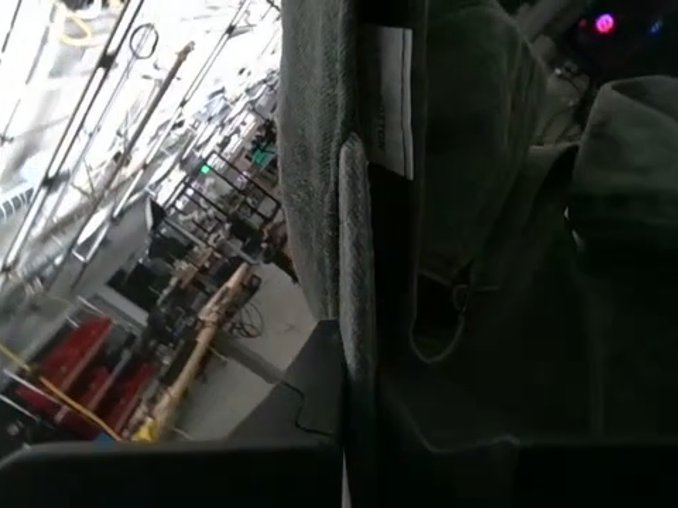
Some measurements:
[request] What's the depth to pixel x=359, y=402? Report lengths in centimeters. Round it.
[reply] roughly 8 centimetres
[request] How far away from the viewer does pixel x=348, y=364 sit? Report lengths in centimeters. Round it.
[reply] roughly 9 centimetres
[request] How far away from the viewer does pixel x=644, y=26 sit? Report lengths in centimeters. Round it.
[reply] roughly 189 centimetres
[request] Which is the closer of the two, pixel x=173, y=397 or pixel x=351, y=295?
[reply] pixel x=351, y=295
